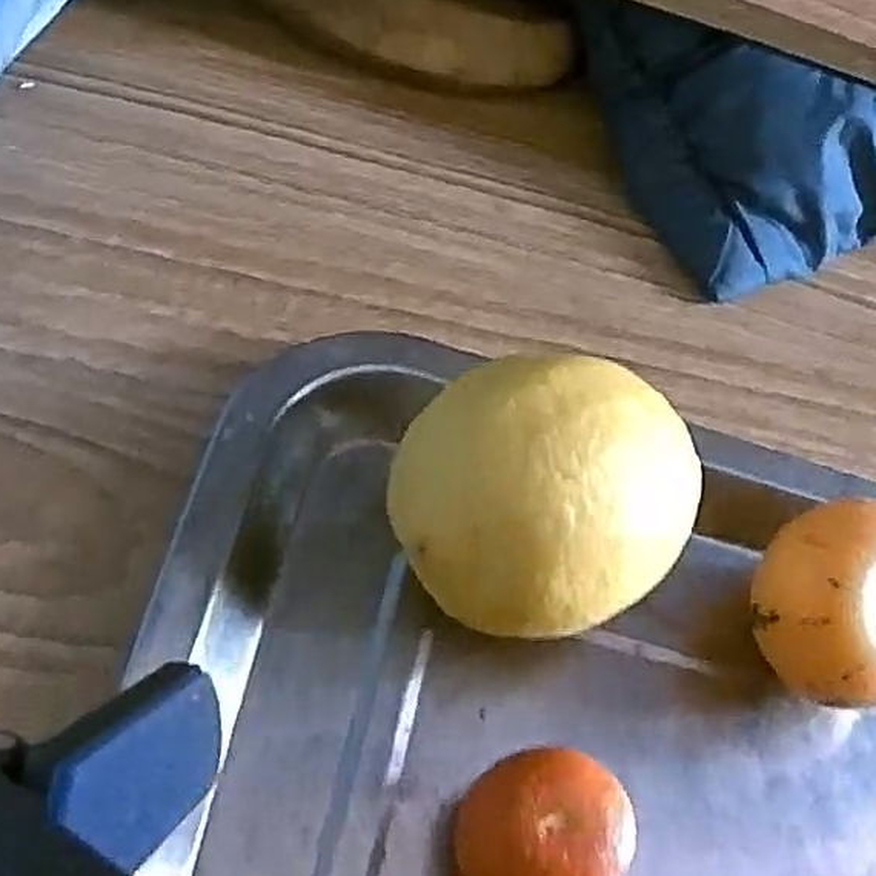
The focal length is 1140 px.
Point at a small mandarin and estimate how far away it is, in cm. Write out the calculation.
Location: (546, 833)
Opposite edges: (447, 833), (637, 833)
Span in pixels = 637 − 447 = 190 px
Physical span ≈ 3.4 cm
Depth = focal length × physical span ÷ span in pixels = 1140 × 3.4 ÷ 190 = 20.4 cm
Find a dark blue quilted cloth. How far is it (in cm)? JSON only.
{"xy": [864, 165], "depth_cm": 30.8}
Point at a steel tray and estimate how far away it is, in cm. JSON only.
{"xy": [710, 809], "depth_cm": 22.2}
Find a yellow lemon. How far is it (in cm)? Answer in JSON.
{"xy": [546, 497], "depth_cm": 20.2}
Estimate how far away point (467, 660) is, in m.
0.224
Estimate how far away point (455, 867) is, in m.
0.200
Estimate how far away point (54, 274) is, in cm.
24.3
